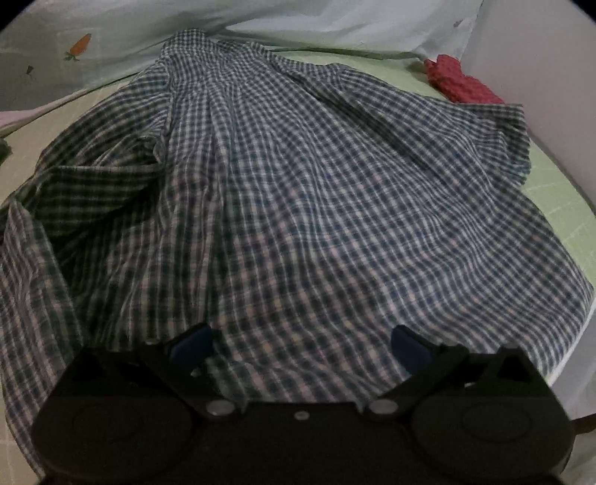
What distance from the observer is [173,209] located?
0.592ft

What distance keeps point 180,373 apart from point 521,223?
30.5cm

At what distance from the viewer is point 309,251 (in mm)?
189

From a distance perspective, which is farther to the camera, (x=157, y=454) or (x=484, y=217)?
(x=484, y=217)

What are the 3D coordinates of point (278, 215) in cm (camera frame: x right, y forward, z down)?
(-1.9, 20.0, -3.4)

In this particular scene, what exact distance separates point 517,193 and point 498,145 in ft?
0.295

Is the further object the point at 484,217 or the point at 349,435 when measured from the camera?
the point at 484,217

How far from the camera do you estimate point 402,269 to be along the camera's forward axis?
191 millimetres

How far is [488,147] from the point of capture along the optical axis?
0.907 feet

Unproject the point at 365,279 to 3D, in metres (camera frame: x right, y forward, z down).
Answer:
(0.041, 0.180, 0.012)

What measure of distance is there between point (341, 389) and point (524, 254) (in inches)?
8.66

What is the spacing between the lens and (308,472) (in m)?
0.038

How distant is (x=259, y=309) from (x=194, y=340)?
6.0 centimetres

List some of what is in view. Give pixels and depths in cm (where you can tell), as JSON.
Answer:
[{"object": "white wall", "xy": [540, 75]}, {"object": "red cloth", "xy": [458, 82], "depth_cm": 40.6}]

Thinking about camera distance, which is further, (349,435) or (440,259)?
(440,259)

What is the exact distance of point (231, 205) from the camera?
0.648ft

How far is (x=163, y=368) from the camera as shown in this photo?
0.070 meters

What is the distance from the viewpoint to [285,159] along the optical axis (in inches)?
9.31
